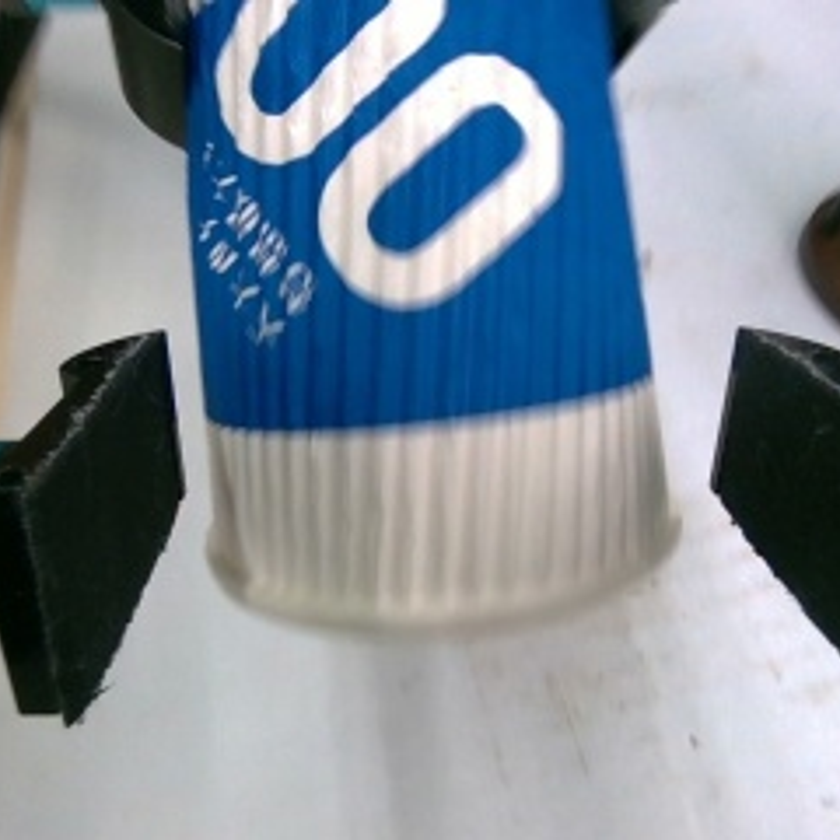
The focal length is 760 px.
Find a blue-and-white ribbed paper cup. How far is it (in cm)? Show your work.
Pixel: (432, 393)
Edge pixels: (200, 321), (637, 294)
Apparent size = sqrt((637 - 200)^2 + (321 - 294)^2) = 438 px
Real size: about 6.4 cm
Depth = focal length * real size / apparent size = 760 * 6.4 / 438 = 11.1 cm
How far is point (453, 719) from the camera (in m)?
0.216
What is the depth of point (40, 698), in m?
0.076
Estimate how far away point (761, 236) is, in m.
0.337
